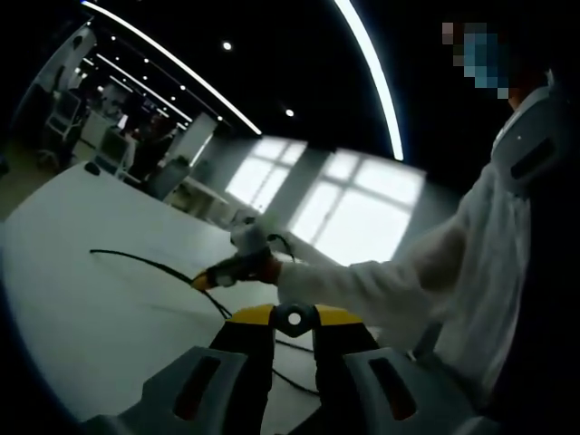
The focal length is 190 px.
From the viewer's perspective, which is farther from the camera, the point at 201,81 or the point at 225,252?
the point at 201,81

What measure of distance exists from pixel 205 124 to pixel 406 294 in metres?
5.82

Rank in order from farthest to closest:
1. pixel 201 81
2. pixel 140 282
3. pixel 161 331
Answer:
pixel 201 81
pixel 140 282
pixel 161 331

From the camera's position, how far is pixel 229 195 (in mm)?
4275

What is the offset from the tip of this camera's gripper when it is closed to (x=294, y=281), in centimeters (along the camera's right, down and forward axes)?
(-0.1, 5.5, 21.7)

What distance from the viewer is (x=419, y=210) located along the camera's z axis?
2142 millimetres

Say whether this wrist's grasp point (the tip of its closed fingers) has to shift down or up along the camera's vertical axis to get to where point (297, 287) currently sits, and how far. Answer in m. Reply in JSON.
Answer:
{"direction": "down", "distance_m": 0.066}

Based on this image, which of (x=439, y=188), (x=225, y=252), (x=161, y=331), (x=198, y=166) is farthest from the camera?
(x=198, y=166)

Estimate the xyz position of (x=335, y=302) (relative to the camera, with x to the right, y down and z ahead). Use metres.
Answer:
(0.073, 0.142, 0.298)

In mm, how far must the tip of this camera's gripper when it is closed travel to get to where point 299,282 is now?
221

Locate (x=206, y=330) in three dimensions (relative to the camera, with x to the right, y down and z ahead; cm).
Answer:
(-18.2, 23.7, 32.6)

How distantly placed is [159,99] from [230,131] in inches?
105.21

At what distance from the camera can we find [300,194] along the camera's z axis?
325.8 cm

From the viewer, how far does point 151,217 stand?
65.6 centimetres

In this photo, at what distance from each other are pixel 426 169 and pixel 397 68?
1.50 meters

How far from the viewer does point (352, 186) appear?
280.2 centimetres

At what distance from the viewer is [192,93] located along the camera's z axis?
147.20 inches

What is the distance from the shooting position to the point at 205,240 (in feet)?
2.85

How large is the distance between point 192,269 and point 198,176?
19.443ft

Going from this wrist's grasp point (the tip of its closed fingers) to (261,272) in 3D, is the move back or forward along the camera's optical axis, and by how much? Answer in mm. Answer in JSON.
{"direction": "forward", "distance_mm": 244}

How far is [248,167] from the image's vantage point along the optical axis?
426.6 centimetres

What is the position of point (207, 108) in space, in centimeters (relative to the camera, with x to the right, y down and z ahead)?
(-233.1, -303.5, 431.1)

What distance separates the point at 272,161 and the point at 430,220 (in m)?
3.15

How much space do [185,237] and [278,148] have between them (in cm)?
360.5

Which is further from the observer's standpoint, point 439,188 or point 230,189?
point 230,189

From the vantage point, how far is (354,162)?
290.8 centimetres

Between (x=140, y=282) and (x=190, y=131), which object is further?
(x=190, y=131)
